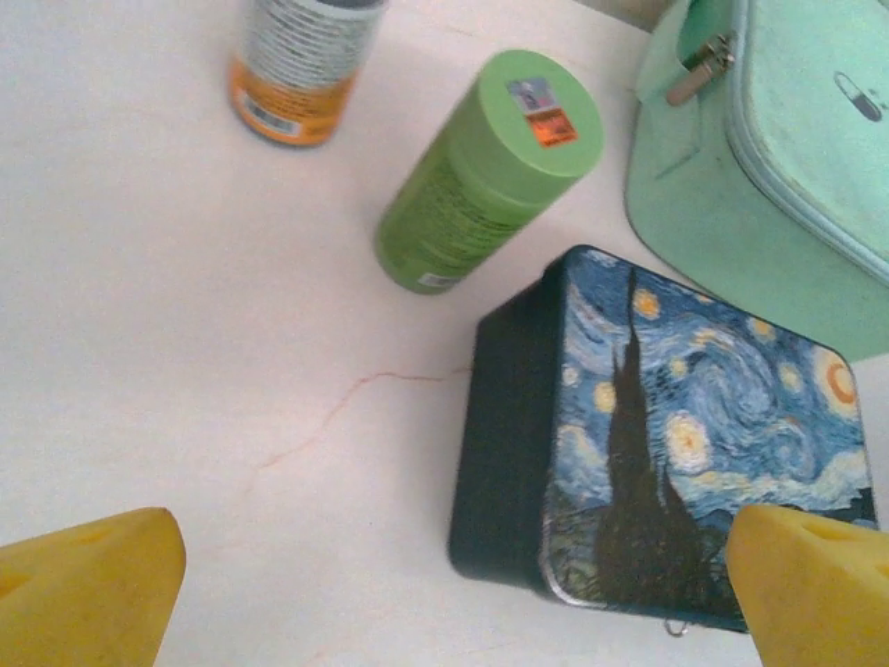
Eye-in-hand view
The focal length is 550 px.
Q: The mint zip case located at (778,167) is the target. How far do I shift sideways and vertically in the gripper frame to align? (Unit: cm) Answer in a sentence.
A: To line the gripper up with the mint zip case located at (778,167) in its own frame, it should move 16cm to the right and 3cm up.
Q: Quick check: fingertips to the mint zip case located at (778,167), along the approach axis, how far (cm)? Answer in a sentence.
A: The forward offset of the mint zip case located at (778,167) from the gripper's fingertips along the gripper's pointing direction is 20cm.
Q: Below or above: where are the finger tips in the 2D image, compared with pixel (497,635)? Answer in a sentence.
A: The finger tips appear above pixel (497,635) in the 2D image.
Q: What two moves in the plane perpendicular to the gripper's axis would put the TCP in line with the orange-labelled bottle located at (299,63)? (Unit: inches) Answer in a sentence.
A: To center the orange-labelled bottle located at (299,63) on the tool axis, the gripper moves 2in to the left and 3in up.
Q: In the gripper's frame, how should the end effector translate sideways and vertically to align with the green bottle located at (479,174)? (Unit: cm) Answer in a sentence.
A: The sideways and vertical offset from the gripper's axis to the green bottle located at (479,174) is 1cm to the right and 4cm up.
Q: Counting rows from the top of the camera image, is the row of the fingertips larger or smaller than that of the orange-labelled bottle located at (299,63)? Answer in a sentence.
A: The row number is larger for the fingertips.
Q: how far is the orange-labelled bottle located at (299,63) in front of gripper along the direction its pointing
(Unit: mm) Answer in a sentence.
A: Measured along the approach axis, the fingertips are short of the orange-labelled bottle located at (299,63) by 160mm.
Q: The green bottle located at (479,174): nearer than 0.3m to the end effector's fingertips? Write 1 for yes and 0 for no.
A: 1
